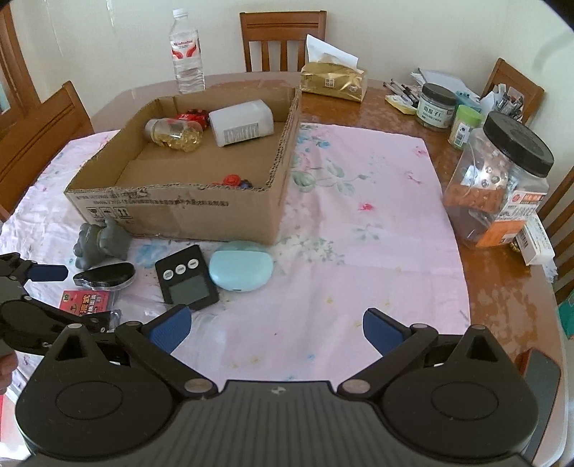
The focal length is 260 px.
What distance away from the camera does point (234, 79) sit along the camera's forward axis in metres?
0.563

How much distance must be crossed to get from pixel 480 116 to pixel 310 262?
39.5 cm

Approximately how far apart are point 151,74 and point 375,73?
119.1 cm

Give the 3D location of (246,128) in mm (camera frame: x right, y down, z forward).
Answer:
(-43, -160, 335)

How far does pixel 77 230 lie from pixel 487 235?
0.517m

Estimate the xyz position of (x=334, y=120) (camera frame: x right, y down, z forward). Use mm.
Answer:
(97, -217, 417)

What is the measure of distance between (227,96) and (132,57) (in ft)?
4.183

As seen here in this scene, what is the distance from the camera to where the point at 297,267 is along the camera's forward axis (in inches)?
9.96

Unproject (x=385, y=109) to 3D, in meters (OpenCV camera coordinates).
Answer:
(0.214, -0.273, 0.450)

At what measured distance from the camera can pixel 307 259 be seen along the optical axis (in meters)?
0.257

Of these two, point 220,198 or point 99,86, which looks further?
point 99,86

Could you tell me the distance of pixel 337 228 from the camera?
27.7cm

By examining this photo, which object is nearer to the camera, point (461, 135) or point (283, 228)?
point (283, 228)

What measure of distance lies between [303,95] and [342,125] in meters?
0.147

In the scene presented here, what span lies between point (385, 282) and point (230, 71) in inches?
52.16

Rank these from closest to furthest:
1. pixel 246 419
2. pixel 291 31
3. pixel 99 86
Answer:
1. pixel 246 419
2. pixel 291 31
3. pixel 99 86

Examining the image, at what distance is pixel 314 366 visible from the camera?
198mm

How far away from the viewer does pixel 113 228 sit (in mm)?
248

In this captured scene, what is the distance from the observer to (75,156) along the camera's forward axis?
0.415 m

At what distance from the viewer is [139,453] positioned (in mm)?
32

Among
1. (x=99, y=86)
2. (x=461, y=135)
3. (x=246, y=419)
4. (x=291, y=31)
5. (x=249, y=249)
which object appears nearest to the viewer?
(x=246, y=419)

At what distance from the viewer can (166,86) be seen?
58.9 centimetres

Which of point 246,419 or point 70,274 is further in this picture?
point 70,274
